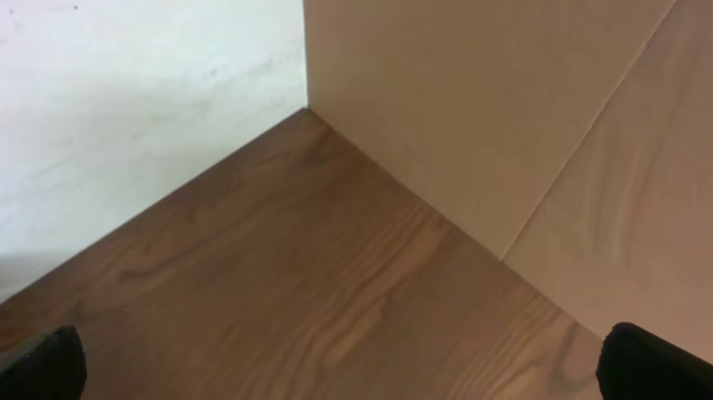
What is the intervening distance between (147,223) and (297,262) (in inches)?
9.05

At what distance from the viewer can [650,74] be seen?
0.349 m

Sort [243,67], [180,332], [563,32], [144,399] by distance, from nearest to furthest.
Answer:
[563,32] < [144,399] < [180,332] < [243,67]

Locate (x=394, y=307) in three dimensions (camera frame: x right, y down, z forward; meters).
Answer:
(0.049, 0.141, 0.595)

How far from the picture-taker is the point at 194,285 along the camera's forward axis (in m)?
0.602

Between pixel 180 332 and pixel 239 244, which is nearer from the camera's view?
pixel 180 332

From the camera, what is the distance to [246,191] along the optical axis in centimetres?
69.0

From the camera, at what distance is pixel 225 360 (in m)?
0.549

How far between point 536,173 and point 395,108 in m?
0.209

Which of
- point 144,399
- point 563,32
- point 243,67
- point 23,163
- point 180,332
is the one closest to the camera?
point 563,32

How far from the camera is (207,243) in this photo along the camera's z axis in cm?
63.8

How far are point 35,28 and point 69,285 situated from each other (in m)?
0.342

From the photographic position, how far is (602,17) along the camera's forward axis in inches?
13.82

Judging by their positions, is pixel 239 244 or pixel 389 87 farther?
pixel 239 244

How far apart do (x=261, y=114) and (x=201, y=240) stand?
0.222 m

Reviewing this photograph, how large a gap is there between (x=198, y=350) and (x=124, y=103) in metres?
0.310

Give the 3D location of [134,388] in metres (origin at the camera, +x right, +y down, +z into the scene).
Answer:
(-0.262, 0.222, 0.527)

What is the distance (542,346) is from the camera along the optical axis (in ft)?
1.885

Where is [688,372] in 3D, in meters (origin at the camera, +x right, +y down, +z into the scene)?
(0.055, 0.028, 0.074)

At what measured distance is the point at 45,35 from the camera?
1.362 feet

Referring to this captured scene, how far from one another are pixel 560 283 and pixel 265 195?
0.426m

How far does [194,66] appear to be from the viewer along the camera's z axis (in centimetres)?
56.3

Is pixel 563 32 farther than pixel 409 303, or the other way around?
pixel 409 303
